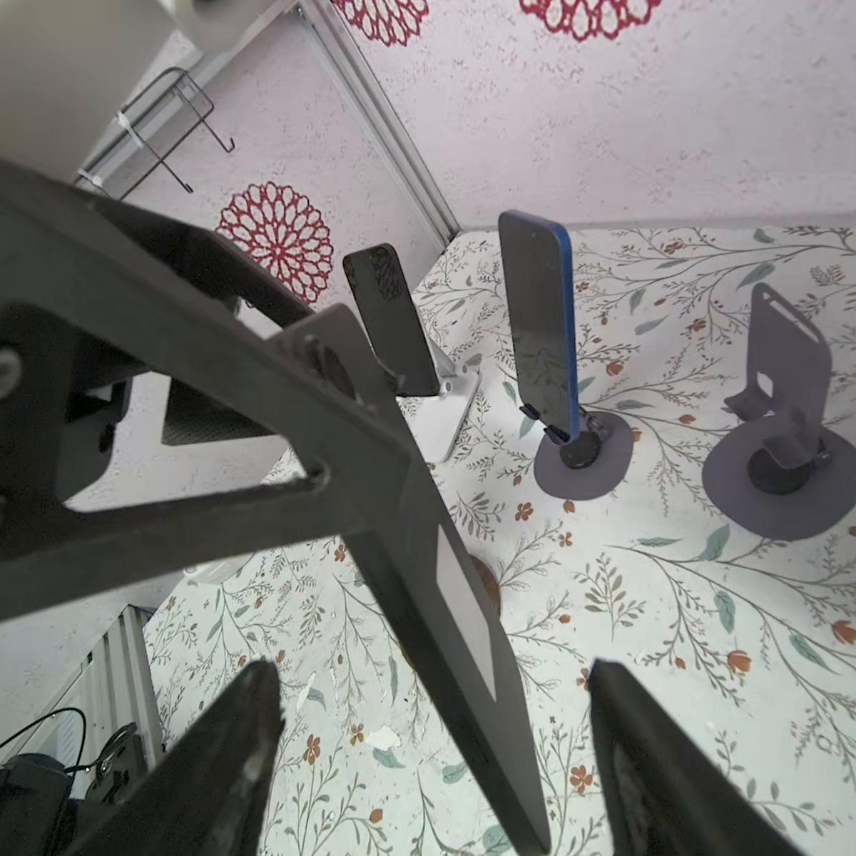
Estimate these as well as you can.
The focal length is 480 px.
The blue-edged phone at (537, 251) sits 251 millimeters from the gripper's fingertips.
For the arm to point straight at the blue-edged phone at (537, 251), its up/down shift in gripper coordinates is 43 millimeters up.
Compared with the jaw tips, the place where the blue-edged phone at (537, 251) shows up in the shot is higher.
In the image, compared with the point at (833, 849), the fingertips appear higher.
